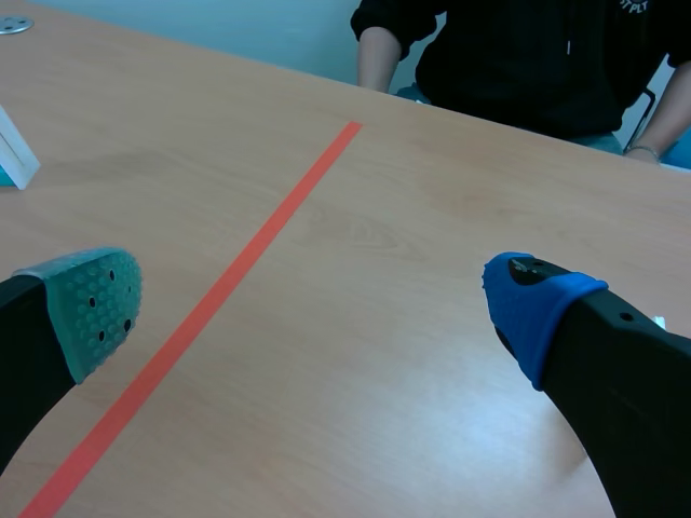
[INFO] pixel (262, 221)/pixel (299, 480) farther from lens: pixel (262, 221)
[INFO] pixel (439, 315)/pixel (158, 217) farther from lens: pixel (158, 217)
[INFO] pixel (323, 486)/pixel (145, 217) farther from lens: pixel (145, 217)
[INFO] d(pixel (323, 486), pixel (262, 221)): 26.8 cm
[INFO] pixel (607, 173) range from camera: 53.8 cm
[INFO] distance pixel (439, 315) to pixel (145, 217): 32.6 cm
